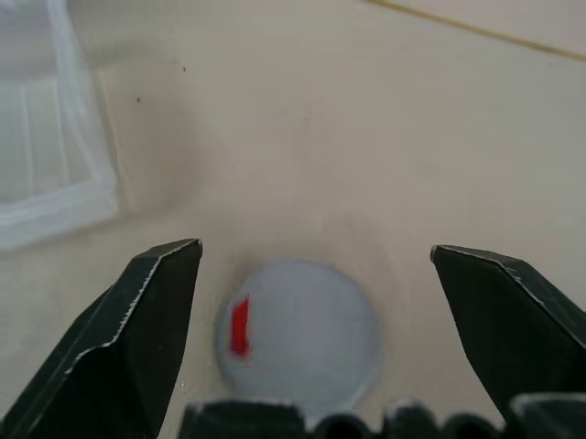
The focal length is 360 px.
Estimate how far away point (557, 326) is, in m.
0.06
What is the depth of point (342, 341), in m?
0.11
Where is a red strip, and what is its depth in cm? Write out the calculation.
Pixel: (239, 342)
Edges: (240, 304), (240, 358)
Apparent span = 358 - 304 = 54 px
True span ≈ 1.7 cm
Depth = focal length × true span / apparent span = 360 × 1.7 / 54 = 11.3 cm
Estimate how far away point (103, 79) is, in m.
0.18
